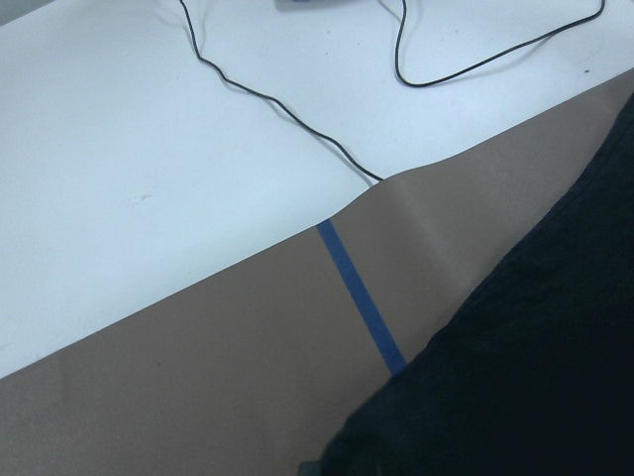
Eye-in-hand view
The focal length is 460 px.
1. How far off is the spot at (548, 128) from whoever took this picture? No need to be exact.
Maybe 12 in.
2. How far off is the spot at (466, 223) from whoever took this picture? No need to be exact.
Maybe 11 in.
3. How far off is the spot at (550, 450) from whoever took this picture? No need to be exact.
Maybe 8 in.
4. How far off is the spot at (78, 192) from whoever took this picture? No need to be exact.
Maybe 20 in.
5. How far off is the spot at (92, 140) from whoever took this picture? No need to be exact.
Maybe 22 in.
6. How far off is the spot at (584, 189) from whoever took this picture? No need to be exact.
Maybe 11 in.
